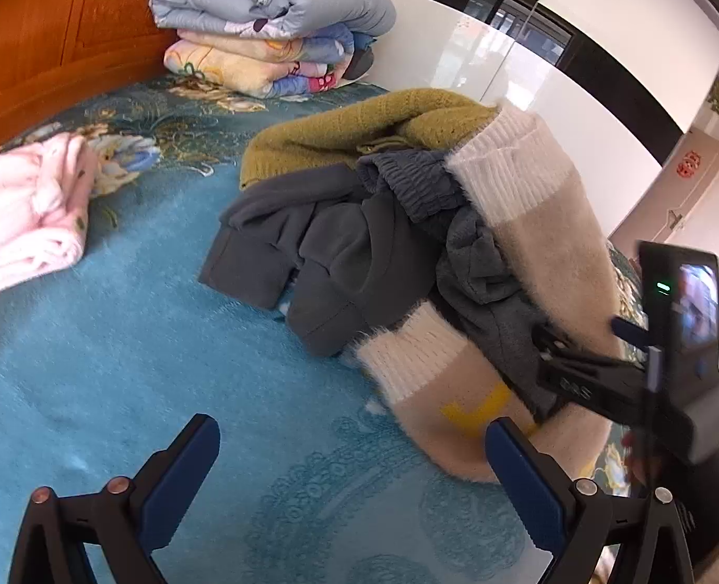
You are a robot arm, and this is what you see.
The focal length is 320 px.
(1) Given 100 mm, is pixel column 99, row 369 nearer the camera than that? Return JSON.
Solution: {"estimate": false}
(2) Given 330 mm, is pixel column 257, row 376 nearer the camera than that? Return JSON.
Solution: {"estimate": true}
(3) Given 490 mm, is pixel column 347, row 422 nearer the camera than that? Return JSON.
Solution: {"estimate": true}
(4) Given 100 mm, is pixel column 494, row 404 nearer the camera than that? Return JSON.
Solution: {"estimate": false}
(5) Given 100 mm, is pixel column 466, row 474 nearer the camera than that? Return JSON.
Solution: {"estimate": false}
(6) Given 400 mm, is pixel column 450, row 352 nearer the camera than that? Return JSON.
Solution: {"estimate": true}
